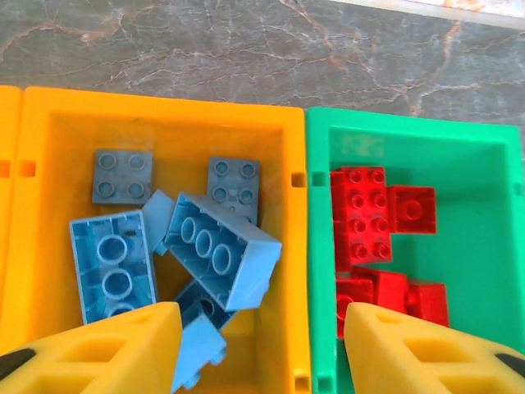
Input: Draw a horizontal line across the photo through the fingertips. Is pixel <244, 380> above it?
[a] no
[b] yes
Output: [a]
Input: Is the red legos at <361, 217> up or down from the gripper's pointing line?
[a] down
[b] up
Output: [a]
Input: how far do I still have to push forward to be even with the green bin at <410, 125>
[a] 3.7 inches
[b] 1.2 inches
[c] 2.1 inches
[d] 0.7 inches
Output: [a]
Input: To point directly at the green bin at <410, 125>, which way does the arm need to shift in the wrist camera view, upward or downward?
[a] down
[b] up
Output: [b]
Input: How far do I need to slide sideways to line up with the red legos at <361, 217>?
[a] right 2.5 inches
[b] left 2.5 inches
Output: [a]
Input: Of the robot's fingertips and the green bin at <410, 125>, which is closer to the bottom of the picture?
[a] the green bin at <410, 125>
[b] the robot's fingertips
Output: [b]
